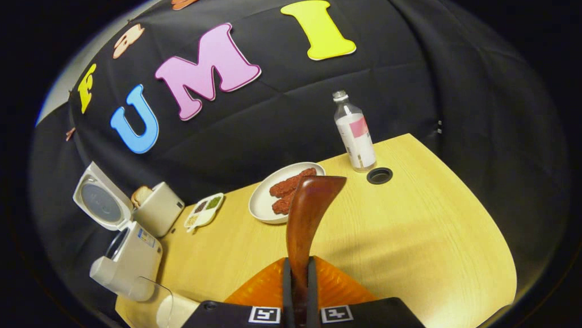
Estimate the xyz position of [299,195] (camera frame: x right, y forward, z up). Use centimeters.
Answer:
(0.5, 9.9, -2.0)

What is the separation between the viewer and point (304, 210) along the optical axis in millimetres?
98

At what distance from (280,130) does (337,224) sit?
402 millimetres

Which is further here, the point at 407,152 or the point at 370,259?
the point at 407,152

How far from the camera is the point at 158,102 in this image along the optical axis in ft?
1.765

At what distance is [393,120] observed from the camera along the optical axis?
1.710 feet

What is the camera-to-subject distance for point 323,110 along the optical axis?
21.08 inches

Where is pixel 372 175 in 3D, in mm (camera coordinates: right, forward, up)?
(165, 339, -25)

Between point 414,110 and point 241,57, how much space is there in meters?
0.594

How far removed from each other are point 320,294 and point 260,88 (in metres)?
0.572

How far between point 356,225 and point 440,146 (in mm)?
589

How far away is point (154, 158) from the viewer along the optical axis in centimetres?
66.0

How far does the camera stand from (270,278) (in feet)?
0.314

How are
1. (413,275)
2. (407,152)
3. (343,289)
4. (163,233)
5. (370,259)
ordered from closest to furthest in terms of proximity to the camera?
(343,289)
(413,275)
(370,259)
(407,152)
(163,233)

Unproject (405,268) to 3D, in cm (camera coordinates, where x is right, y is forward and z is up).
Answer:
(13.8, 15.2, -14.0)

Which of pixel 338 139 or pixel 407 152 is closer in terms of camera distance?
pixel 407 152

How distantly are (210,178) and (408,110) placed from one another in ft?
2.637

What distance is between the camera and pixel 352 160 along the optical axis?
363 mm

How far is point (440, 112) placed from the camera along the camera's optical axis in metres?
0.456

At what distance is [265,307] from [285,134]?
55.9 centimetres

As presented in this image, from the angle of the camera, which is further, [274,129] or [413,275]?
[274,129]

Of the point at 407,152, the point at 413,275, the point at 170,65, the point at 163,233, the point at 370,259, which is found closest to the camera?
the point at 413,275

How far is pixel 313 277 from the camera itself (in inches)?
3.71
